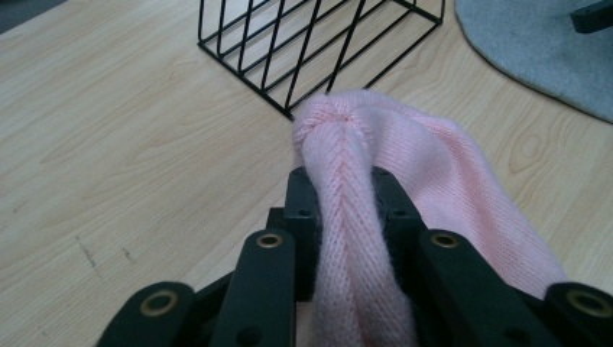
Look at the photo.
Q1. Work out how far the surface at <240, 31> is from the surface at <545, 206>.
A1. 0.310 metres

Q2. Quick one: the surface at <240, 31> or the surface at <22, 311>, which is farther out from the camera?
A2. The surface at <240, 31>

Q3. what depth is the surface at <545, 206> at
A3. 0.227 metres

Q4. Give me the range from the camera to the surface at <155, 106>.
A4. 0.279 metres

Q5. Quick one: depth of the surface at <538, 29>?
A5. 0.306 metres

